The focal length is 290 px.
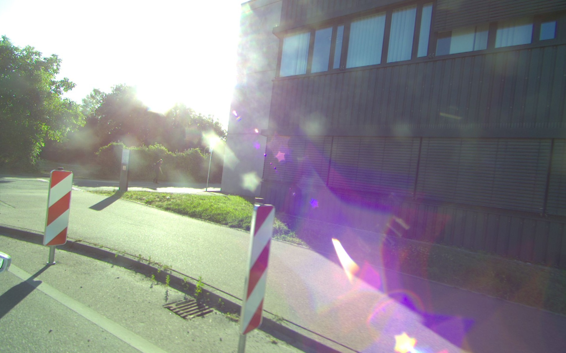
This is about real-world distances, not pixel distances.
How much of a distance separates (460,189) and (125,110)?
196ft

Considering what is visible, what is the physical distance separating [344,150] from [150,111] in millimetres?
55719

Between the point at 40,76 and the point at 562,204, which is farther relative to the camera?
the point at 40,76

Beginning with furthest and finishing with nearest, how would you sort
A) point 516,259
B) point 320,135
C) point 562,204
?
point 320,135
point 516,259
point 562,204

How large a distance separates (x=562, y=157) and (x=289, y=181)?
21.9 ft

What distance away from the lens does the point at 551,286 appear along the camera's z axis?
4835 mm

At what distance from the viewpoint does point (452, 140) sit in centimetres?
701

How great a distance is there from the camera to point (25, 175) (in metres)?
17.8

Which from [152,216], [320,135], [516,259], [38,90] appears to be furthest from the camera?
[38,90]

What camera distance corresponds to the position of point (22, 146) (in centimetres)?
1784

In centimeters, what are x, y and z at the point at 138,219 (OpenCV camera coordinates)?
(-382, 88, 763)

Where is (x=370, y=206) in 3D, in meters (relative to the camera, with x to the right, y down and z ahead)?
(2.41, 0.59, 8.19)

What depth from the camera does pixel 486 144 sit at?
6600 millimetres

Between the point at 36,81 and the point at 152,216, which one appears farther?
the point at 36,81

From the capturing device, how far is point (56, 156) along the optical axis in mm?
73852

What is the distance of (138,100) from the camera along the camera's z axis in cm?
5687

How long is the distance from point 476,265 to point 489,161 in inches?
96.2

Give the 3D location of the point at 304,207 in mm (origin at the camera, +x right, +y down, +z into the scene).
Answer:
(642, 710, 9359)

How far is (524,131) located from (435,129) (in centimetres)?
170

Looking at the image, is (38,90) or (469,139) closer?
(469,139)

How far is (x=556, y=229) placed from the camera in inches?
234

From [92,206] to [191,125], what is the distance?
43212 mm

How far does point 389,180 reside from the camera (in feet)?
25.6
